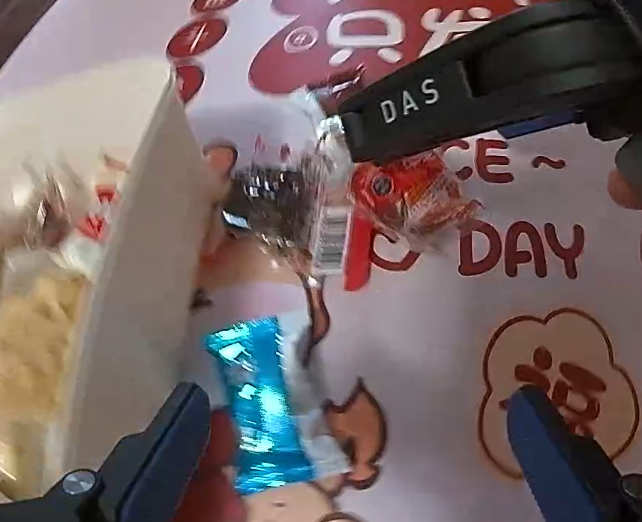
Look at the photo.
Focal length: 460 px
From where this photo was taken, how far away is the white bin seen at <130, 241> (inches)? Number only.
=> 6.8
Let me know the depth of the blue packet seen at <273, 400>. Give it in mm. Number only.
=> 186
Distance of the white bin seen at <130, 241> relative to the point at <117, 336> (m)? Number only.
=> 0.037
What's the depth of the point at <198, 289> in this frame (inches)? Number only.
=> 9.5
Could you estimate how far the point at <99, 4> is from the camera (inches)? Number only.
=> 17.7
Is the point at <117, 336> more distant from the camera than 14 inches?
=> No
